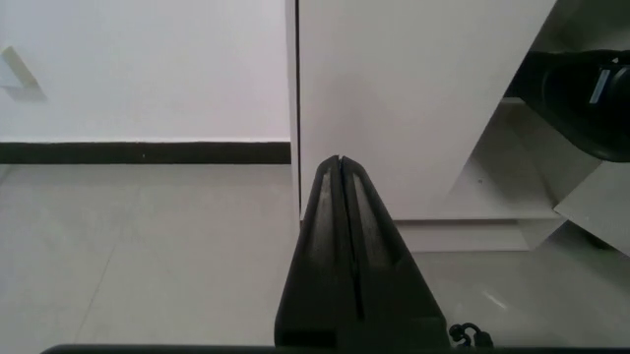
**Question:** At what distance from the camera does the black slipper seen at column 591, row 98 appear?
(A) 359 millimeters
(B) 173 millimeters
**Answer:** (A) 359 millimeters

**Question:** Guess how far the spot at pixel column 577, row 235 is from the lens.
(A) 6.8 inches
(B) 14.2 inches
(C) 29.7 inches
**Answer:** (C) 29.7 inches

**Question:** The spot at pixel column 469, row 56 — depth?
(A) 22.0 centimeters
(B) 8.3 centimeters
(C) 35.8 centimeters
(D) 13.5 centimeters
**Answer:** (C) 35.8 centimeters

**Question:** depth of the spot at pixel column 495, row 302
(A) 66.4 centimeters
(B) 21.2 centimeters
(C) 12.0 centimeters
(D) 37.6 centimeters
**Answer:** (A) 66.4 centimeters

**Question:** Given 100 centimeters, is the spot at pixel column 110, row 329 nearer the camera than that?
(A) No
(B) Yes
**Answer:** (B) Yes

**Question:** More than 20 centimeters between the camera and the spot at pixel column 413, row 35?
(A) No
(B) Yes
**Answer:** (B) Yes

